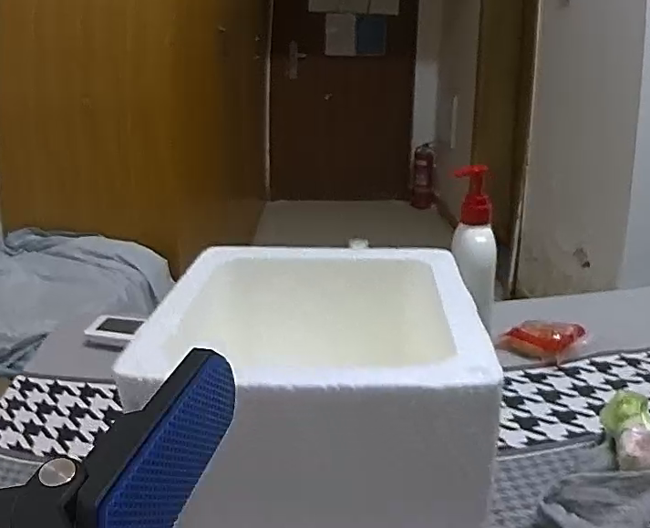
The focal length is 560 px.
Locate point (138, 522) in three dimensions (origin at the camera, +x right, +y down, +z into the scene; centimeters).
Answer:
(-3.2, 4.2, 8.1)

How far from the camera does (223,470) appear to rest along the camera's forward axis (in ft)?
0.817

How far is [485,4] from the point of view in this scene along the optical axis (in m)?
2.624

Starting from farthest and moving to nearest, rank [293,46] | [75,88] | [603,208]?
[293,46], [603,208], [75,88]

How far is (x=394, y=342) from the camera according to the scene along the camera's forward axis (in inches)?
15.45

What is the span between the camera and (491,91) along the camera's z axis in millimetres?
2780

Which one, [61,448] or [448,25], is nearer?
[61,448]

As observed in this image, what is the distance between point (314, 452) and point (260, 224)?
3.385m

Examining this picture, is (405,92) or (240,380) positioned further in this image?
(405,92)

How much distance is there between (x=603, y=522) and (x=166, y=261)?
4.544ft

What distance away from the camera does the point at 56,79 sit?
4.561 ft

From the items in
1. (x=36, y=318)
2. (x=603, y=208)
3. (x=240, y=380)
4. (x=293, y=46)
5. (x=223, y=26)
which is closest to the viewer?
(x=240, y=380)

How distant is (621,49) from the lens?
136.9 cm

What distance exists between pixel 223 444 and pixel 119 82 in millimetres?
1379

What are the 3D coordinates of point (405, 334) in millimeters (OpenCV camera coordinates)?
(55, 49, 387)

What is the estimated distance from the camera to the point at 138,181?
58.84 inches

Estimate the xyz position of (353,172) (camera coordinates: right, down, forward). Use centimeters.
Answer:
(20.2, -66.2, 407.4)

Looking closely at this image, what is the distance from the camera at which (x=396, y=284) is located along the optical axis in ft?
1.248

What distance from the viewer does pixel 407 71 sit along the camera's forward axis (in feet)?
12.498

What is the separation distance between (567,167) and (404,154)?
2.277 metres

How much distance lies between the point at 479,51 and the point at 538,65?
0.801 m

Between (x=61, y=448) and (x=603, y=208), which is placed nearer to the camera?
(x=61, y=448)

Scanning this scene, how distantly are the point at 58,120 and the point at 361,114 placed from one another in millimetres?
2782
